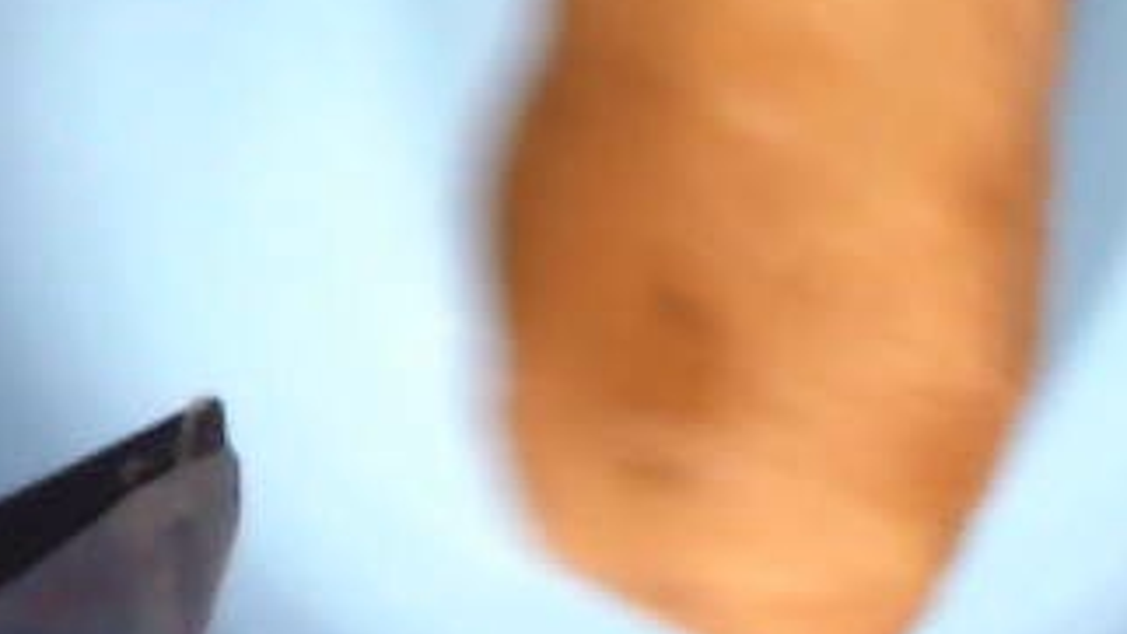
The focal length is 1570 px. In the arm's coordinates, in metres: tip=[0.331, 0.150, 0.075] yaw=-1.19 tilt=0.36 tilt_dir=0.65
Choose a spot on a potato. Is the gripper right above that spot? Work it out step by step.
Potato: pixel (782, 194)
Where the gripper would land: (807, 417)
Error right in the picture ≈ -0.003 m
Error up in the picture ≈ 0.020 m
Picture right, in the arm's axes = (cos(yaw), sin(yaw)) = (cos(-1.19), sin(-1.19)) = (0.372, -0.928)
Picture up, in the arm's axes = (-sin(yaw), cos(yaw)) = (0.928, 0.372)
Move = error right × picture right + error up × picture up = -0.003 × (0.372, -0.928) + 0.020 × (0.928, 0.372) = (0.017, 0.010) m
Target = tip + move = (0.331, 0.150) + (0.017, 0.010) = (0.348, 0.160) m
Distance to move = √(0.017² + 0.010²) = 0.01972 m
Lined up (within 0.02 m)? 0.01972 < 0.02, so yes
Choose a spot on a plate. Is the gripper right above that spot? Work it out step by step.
Plate: pixel (1, 5)
Where the gripper would land: (807, 417)
Error right in the picture ≈ -0.099 m
Error up in the picture ≈ 0.038 m
Picture right, in the arm's axes = (cos(yaw), sin(yaw)) = (cos(-1.19), sin(-1.19)) = (0.372, -0.928)
Picture up, in the arm's axes = (-sin(yaw), cos(yaw)) = (0.928, 0.372)
Move = error right × picture right + error up × picture up = -0.099 × (0.372, -0.928) + 0.038 × (0.928, 0.372) = (-0.002, 0.106) m
Target = tip + move = (0.331, 0.150) + (-0.002, 0.106) = (0.329, 0.256) m
Distance to move = √((-0.002)² + 0.106²) = 0.106 m
Lined up (within 0.02 m)? 0.106 ≥ 0.02, so no
